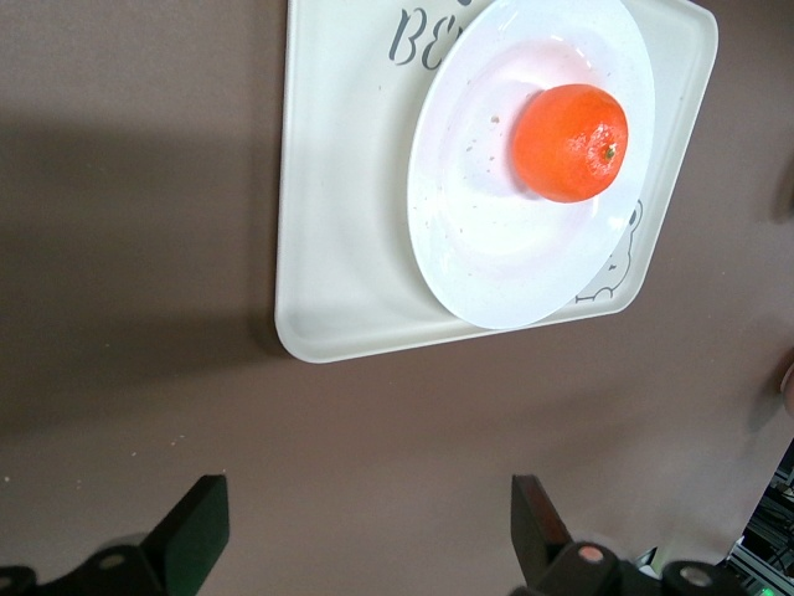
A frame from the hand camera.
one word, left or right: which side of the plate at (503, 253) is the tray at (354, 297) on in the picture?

left

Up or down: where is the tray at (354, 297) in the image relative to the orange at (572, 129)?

down

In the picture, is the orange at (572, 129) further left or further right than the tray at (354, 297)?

right

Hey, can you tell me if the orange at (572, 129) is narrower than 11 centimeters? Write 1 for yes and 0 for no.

1

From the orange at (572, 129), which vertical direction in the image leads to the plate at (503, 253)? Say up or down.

down

